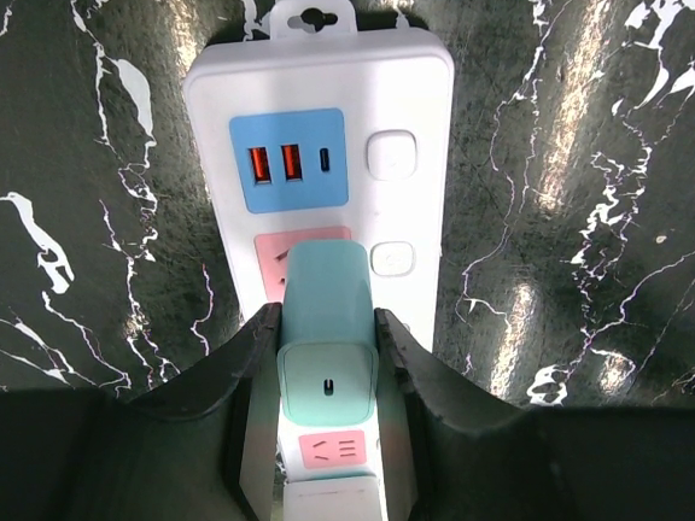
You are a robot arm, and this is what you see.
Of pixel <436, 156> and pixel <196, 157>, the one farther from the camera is pixel <196, 157>.
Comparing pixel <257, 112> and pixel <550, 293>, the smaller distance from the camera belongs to pixel <257, 112>.
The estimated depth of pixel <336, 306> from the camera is 13 centimeters.
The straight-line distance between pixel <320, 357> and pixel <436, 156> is 7 centimeters.
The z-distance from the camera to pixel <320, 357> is 13 centimeters.
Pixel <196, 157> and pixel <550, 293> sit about 18 centimeters from each other.
